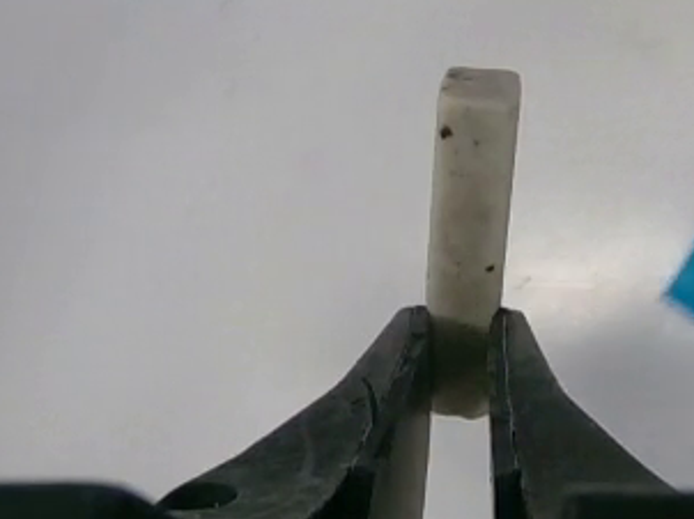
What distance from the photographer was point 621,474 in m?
0.081

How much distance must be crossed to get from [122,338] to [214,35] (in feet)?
0.598

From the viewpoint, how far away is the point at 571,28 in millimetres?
386

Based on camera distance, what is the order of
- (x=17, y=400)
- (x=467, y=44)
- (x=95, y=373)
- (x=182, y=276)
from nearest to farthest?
(x=467, y=44)
(x=182, y=276)
(x=95, y=373)
(x=17, y=400)

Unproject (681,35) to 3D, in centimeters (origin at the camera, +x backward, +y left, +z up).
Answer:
(-35.4, -13.8, 9.3)

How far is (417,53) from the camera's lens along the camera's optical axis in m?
0.437

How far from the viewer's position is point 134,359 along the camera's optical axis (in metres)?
0.541

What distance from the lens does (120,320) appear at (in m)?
0.553

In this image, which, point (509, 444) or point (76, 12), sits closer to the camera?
point (509, 444)

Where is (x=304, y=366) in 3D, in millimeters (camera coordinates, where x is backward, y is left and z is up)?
(-464, 20, -53)

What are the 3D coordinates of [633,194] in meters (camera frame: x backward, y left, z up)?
(-0.362, -0.119, 0.027)

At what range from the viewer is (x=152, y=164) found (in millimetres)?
548

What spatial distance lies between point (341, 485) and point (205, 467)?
1.429 feet

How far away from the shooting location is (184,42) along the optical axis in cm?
54.1

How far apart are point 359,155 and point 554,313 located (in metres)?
0.133

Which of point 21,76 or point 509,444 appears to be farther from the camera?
point 21,76

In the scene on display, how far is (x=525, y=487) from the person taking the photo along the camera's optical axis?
7.8 centimetres

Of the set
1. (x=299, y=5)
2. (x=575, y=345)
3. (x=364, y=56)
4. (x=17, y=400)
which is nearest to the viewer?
(x=575, y=345)

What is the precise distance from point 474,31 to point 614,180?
10.4 centimetres

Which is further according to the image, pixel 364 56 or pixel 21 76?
pixel 21 76

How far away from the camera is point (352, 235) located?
17.81 inches

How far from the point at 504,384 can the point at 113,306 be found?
0.474 m

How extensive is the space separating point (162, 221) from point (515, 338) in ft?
1.418
